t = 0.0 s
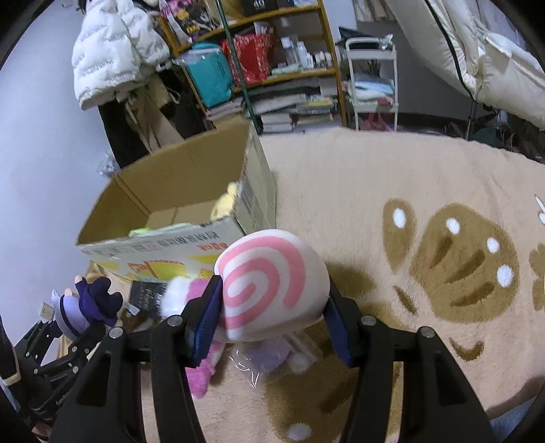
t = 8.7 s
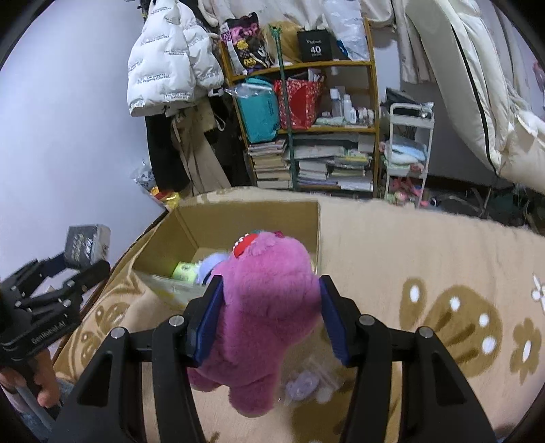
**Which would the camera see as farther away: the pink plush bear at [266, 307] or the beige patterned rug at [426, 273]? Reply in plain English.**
the beige patterned rug

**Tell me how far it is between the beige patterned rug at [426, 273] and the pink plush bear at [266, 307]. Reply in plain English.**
My estimate is 30.9 cm.

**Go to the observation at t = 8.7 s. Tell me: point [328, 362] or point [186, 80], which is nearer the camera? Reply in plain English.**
Point [328, 362] is closer to the camera.

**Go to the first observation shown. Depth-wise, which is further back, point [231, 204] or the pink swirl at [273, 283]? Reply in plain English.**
The more distant is point [231, 204].

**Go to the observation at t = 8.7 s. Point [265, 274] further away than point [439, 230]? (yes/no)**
No

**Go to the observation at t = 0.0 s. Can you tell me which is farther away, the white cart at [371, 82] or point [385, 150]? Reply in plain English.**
The white cart at [371, 82] lies farther out.

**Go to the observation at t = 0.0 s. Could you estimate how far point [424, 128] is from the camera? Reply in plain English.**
91.4 cm or so.

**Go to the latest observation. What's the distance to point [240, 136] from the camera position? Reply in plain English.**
That's 109.8 cm.

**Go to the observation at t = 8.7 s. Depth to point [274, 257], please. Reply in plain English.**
10.1 cm.

